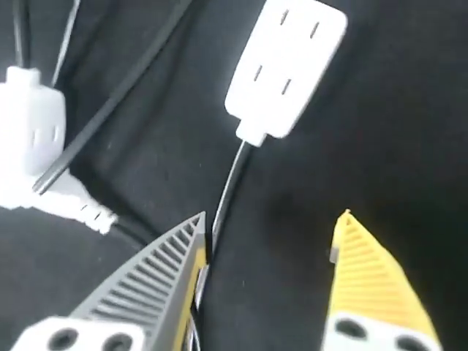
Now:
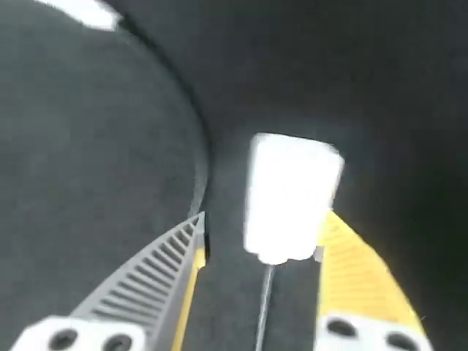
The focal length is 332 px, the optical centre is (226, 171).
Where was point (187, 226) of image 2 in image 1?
on the gripper
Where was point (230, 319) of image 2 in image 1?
out of view
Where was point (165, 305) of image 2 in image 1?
on the gripper
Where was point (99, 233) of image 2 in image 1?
out of view
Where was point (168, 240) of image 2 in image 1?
on the gripper
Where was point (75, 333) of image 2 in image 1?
on the gripper
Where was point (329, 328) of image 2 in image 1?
on the gripper
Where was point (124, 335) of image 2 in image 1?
on the gripper
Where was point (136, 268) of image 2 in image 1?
on the gripper
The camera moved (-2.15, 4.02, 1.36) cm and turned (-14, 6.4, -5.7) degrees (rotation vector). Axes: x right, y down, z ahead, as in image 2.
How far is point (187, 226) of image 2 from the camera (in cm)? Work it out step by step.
Same point in image 1: it moves with the camera, so can't triangulate
Estimated depth ≈ 11.9 cm
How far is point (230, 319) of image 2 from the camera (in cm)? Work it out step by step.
Same point in image 1: out of view, so can't triangulate
Estimated depth ≈ 17.1 cm
